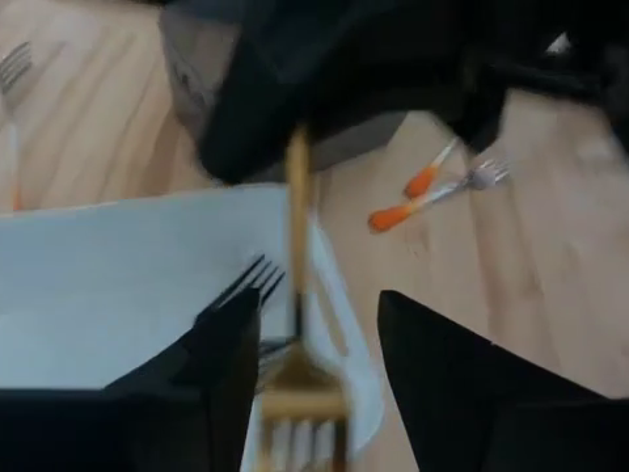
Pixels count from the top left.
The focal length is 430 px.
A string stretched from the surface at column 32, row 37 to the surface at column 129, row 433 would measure four hundred sixty-three millimetres.
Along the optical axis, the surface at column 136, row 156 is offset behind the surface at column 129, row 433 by two hundred ninety-two millimetres.
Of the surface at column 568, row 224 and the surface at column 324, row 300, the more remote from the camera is the surface at column 568, row 224.
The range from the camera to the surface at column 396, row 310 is ninety-three millimetres.
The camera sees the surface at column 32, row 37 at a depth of three hundred seventy-three millimetres.
